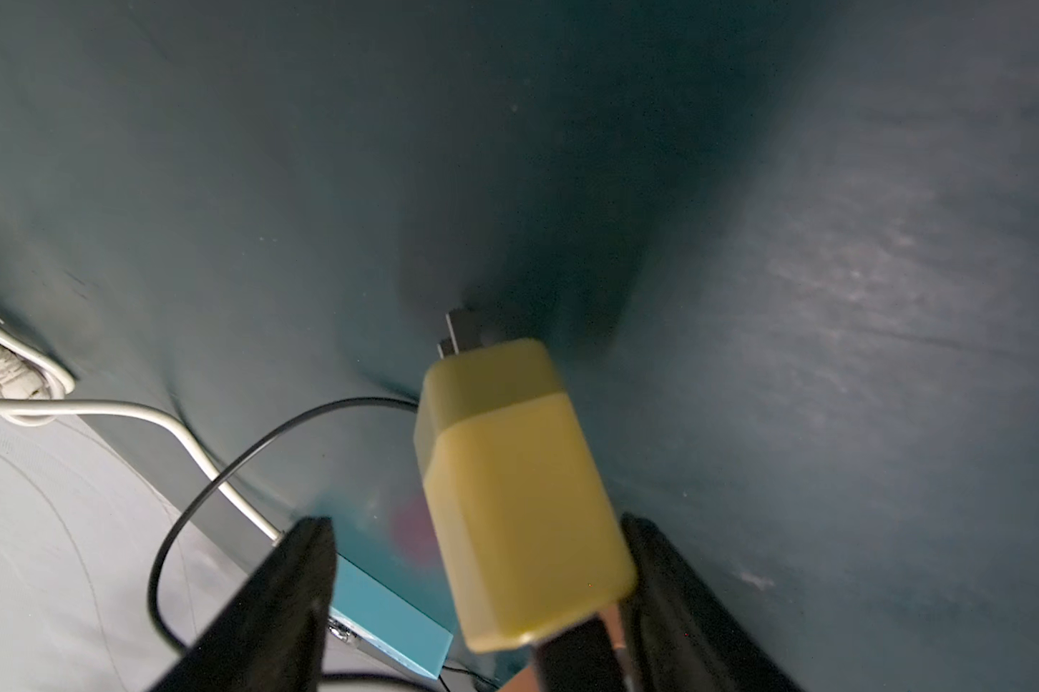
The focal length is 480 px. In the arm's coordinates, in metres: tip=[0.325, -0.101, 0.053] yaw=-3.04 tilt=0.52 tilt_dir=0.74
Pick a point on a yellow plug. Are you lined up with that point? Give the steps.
Yellow plug: at (511, 495)
Spot straight below the gripper: (530, 373)
Gap right in the picture ≈ 0.007 m (as if seen from straight overhead; perspective puts the point's pixel left of the landing spot)
Gap up in the picture ≈ 0.021 m (as if seen from straight overhead; perspective puts the point's pixel below the landing spot)
Picture right, in the arm's axes = (cos(yaw), sin(yaw)) = (cos(-3.04), sin(-3.04)) = (-0.995, -0.101)
Picture up, in the arm's axes = (-sin(yaw), cos(yaw)) = (0.101, -0.995)
Move = gap right · picture right + gap up · picture up = 0.007 · (-0.995, -0.101) + 0.021 · (0.101, -0.995) = (-0.005, -0.022) m
Target = tip + move = (0.325, -0.101) + (-0.005, -0.022) = (0.320, -0.123) m
Length of the move = √((-0.005)² + (-0.022)²) = 0.023 m
Lined up (within 0.02 m)? 0.023 ≥ 0.02, so no
